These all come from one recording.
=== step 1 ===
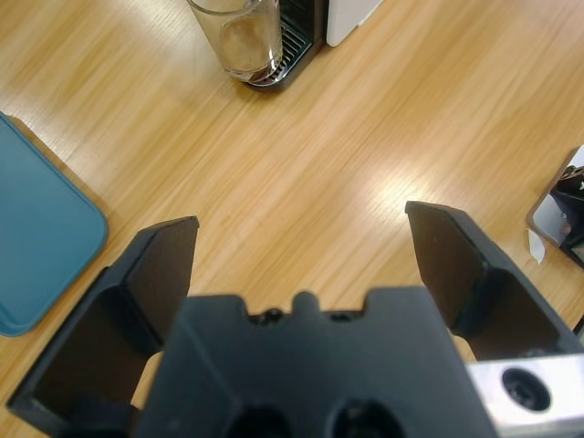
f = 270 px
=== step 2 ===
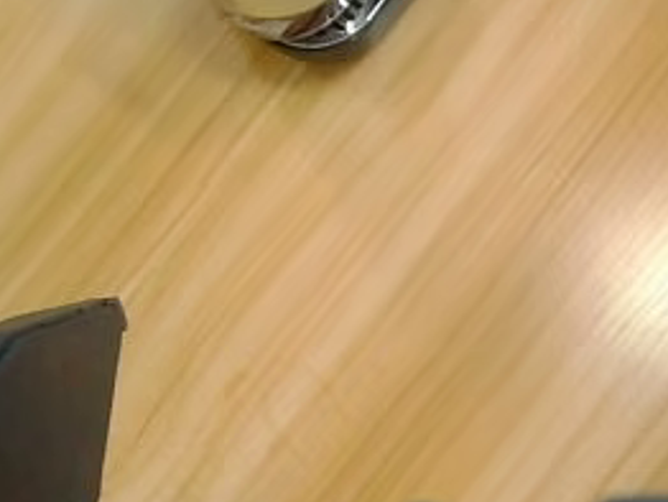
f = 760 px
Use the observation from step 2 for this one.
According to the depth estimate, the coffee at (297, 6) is 12.0 in from the camera.
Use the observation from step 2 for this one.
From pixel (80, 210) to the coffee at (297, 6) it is 5.0 in.
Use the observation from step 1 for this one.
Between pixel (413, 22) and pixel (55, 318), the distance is 20.0 in.
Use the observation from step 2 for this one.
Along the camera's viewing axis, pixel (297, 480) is 11.9 in out.
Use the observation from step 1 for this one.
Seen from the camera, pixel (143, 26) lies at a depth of 12.1 in.
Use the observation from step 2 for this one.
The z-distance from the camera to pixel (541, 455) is 11.4 in.
